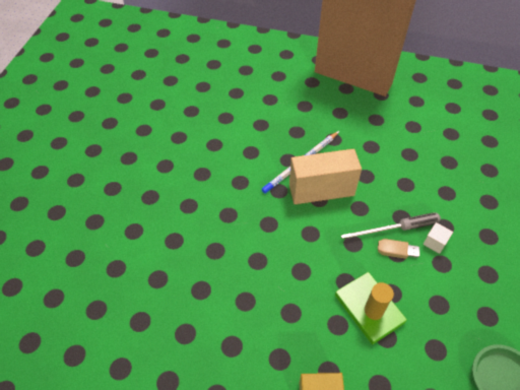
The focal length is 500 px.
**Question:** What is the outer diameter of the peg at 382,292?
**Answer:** 2.1 centimetres

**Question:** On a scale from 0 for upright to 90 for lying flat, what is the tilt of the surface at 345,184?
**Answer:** 0°

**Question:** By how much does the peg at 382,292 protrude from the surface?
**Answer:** 4.3 centimetres

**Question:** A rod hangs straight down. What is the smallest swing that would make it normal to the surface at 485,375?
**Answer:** 0°

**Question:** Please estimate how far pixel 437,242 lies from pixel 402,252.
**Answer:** 3.9 centimetres

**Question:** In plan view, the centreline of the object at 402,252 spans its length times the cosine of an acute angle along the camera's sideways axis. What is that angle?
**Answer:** 10°

